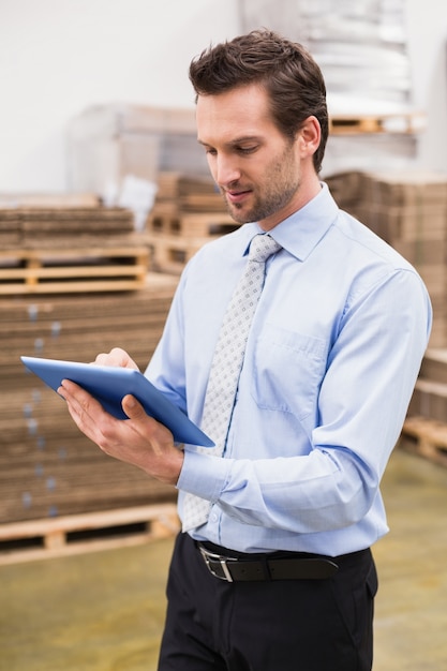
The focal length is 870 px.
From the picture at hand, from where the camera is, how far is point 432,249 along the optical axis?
6738 mm

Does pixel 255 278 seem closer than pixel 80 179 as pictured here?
Yes

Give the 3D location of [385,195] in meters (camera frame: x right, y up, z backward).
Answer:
(1.24, 1.07, -6.70)

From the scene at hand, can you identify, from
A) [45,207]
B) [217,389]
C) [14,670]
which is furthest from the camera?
[45,207]

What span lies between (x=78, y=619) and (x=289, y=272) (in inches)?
104

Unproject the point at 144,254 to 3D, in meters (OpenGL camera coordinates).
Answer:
(-0.45, 0.46, -4.93)

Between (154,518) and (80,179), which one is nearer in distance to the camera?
(154,518)

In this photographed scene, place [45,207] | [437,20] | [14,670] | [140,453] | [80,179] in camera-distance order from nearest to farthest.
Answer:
[140,453] → [14,670] → [45,207] → [80,179] → [437,20]

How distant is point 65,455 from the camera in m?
4.86

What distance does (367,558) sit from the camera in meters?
2.16

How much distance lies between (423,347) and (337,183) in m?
5.35

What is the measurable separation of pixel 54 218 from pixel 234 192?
2.99m

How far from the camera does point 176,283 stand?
5.19m

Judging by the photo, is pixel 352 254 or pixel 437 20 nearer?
pixel 352 254

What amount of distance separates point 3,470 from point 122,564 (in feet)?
2.72

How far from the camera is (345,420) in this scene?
1.81 metres

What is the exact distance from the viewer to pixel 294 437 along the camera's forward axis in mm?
1986

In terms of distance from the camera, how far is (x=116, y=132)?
7164mm

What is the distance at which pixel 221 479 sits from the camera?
5.97ft

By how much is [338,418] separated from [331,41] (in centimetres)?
672

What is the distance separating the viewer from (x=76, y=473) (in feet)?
16.0

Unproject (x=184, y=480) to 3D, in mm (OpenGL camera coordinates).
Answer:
(-81, -304, -1826)

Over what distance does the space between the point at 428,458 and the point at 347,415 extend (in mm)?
4914
